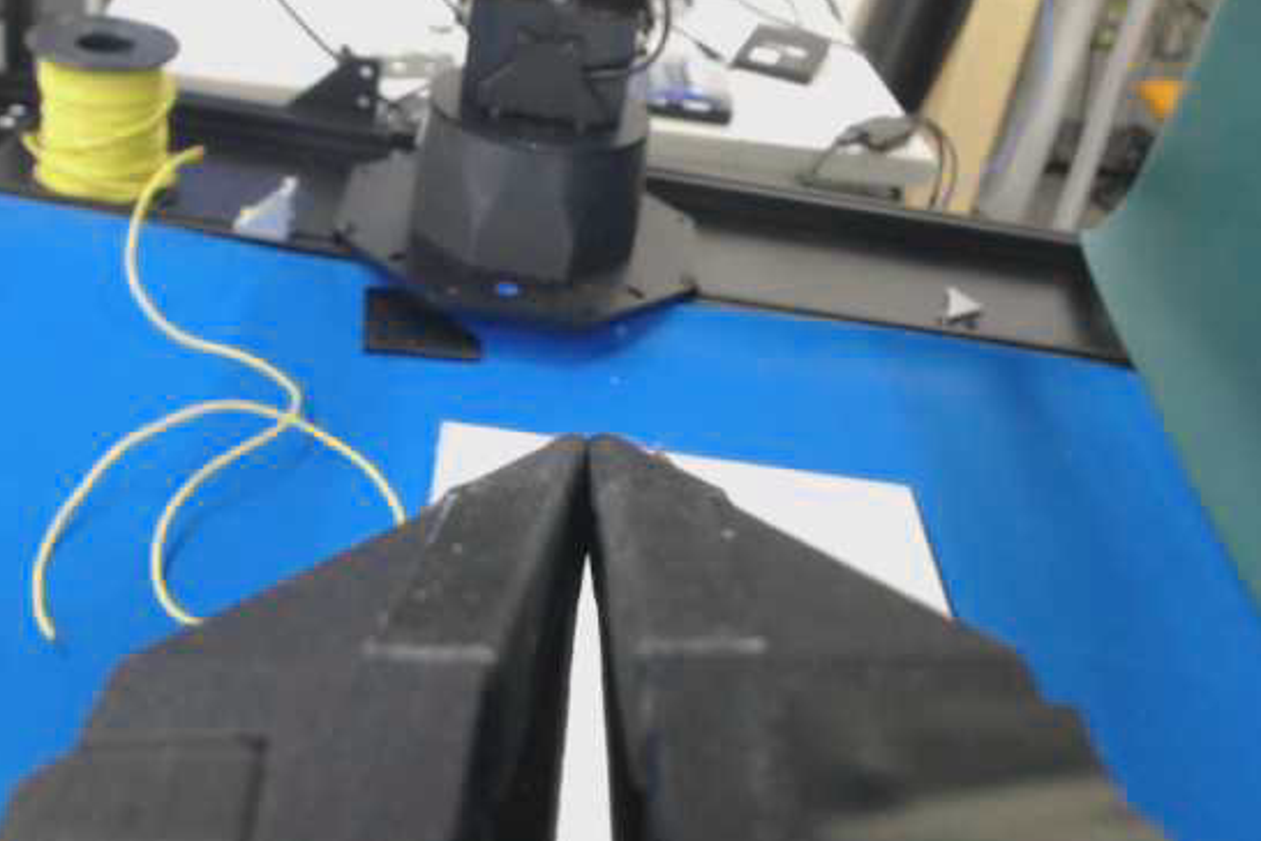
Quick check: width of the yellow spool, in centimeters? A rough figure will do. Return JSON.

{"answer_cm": 6}

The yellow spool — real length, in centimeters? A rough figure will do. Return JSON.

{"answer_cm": 10}

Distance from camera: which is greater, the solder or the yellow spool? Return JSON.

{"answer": "yellow spool"}

